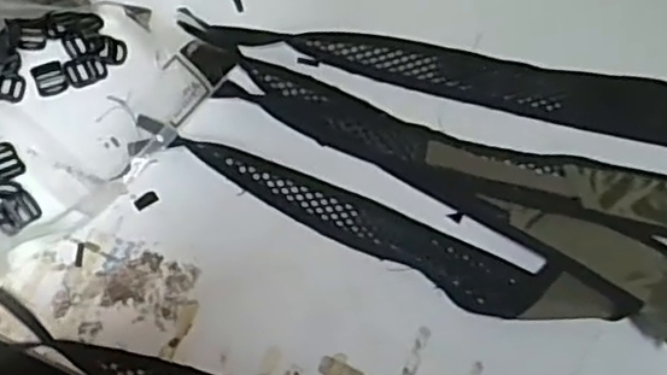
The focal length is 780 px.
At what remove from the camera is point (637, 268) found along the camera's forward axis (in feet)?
2.128

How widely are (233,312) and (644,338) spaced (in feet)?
1.014

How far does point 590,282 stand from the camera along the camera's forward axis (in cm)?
64.0

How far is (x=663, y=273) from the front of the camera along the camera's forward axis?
25.72 inches

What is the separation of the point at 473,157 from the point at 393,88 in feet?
0.295

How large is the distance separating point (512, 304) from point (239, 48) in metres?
0.307

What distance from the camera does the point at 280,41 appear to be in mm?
700

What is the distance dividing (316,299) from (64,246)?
197 millimetres

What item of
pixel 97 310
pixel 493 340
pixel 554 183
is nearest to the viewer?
pixel 97 310

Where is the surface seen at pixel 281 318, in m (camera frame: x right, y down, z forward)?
(-0.040, 0.099, 0.586)

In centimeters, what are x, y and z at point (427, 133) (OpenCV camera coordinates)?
(7.3, -4.4, 67.4)

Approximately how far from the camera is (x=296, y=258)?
23.89 inches

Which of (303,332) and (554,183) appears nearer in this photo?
(303,332)

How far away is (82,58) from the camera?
651 mm

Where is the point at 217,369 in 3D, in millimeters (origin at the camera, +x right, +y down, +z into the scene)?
(-85, 133, 558)

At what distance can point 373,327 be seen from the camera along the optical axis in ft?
1.962

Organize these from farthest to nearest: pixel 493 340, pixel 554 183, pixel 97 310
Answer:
pixel 554 183, pixel 493 340, pixel 97 310

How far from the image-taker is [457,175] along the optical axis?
2.183ft

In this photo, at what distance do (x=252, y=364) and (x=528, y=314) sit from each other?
22.3cm

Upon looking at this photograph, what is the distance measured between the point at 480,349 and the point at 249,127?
25.4 centimetres

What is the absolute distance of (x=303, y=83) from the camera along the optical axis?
2.207 feet

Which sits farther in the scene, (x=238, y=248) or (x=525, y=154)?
(x=525, y=154)
